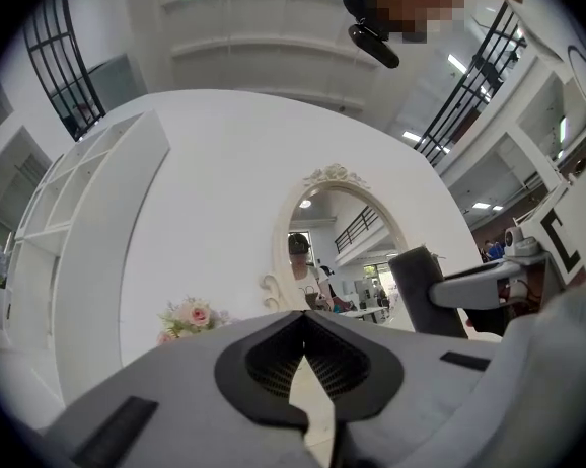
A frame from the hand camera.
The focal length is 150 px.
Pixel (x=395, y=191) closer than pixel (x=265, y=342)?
No.
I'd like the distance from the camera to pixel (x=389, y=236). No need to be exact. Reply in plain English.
The camera depth at pixel (x=389, y=236) is 59 centimeters.
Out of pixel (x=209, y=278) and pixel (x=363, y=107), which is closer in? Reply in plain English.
For pixel (x=209, y=278) versus pixel (x=363, y=107), closer to the camera is pixel (x=209, y=278).
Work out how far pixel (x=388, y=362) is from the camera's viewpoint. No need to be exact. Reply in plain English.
From the lens, pixel (x=388, y=362) is about 4 centimeters away.
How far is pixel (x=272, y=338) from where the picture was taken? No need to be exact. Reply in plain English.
From the viewpoint of this photo, pixel (x=272, y=338) is 7 centimeters away.
